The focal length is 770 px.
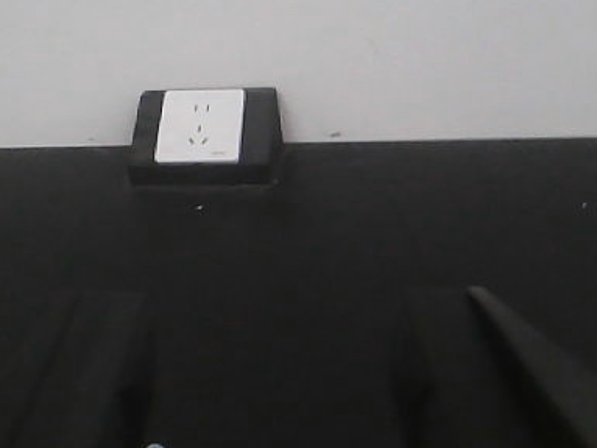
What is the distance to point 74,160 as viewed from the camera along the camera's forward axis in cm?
81.8

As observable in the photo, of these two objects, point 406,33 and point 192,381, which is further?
point 406,33

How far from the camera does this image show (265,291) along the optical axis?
1.995ft

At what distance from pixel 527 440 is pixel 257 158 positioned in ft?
2.166

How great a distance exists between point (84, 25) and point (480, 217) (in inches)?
16.97

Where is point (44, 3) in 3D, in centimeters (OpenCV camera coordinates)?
(-25.6, -22.1, 75.2)

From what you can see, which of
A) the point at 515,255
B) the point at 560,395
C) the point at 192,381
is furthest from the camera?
the point at 515,255

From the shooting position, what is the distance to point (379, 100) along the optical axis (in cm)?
77.9

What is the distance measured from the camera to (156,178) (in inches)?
29.62

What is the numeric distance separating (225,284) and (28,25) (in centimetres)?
36.5

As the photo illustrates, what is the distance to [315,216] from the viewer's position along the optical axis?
69.3 centimetres

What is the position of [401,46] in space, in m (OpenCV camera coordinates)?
(0.101, -0.174, 0.743)

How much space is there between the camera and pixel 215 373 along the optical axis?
0.538 meters

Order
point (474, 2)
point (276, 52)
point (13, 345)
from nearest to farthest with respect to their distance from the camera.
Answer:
1. point (13, 345)
2. point (474, 2)
3. point (276, 52)

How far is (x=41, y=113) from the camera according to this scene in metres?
0.825

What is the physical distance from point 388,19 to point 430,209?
7.51 inches

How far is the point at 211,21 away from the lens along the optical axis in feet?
2.446

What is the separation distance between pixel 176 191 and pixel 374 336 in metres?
0.277

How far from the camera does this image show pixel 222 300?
1.977 ft

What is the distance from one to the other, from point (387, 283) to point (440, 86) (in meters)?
0.251

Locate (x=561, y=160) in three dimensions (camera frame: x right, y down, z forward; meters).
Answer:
(0.251, -0.062, 0.744)

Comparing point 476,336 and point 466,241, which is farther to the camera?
point 466,241

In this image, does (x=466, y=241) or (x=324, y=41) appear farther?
(x=324, y=41)
